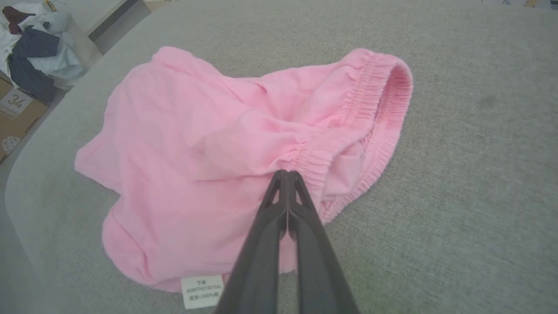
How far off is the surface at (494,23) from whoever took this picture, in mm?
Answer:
The depth of the surface at (494,23) is 187 millimeters.
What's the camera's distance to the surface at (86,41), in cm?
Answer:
The camera sees the surface at (86,41) at a depth of 118.3 centimeters.
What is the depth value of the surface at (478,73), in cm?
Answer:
In camera coordinates, the surface at (478,73) has a depth of 16.3 centimeters.
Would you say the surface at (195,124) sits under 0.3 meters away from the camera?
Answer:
Yes
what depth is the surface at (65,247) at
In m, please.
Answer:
The surface at (65,247) sits 0.211 meters from the camera.
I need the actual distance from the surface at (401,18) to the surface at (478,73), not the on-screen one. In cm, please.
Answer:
A straight line from the surface at (401,18) to the surface at (478,73) would be 10.0 centimeters long.
